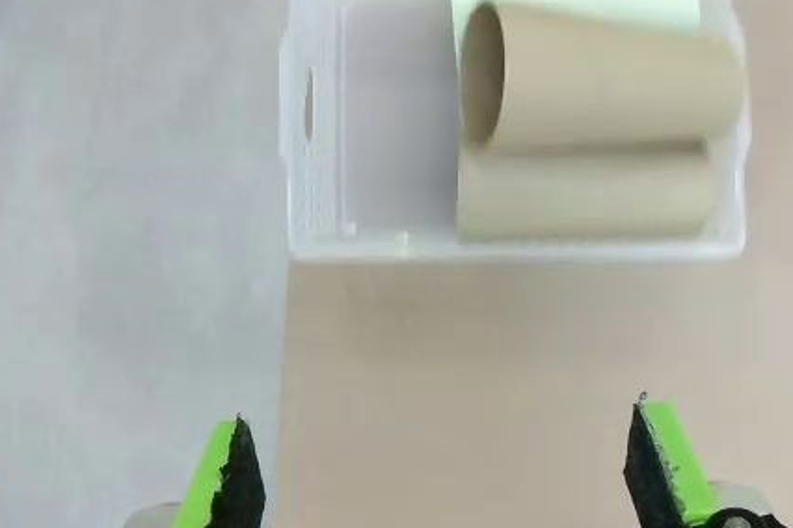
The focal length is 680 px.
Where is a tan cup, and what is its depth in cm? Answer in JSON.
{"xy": [555, 84], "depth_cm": 32.8}
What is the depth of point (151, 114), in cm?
149.8
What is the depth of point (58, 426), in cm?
155.9
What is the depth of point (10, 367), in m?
1.582
